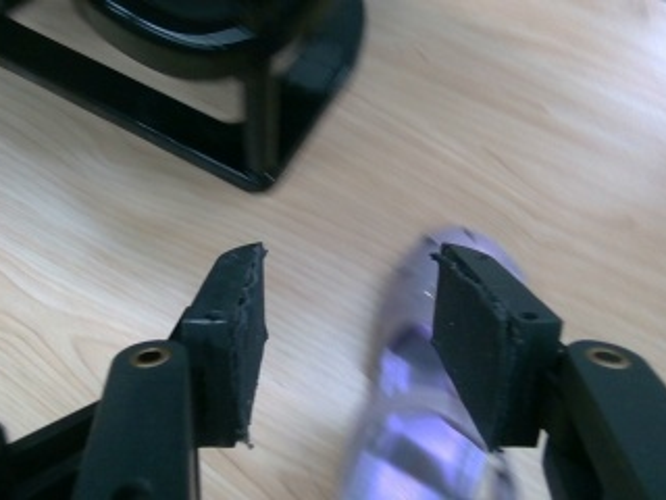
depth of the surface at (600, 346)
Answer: 7.2 centimeters
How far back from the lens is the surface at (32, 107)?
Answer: 26.9 centimeters
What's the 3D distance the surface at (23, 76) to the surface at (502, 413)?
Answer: 32.7 centimeters
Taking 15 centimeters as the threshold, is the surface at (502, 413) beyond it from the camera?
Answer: no
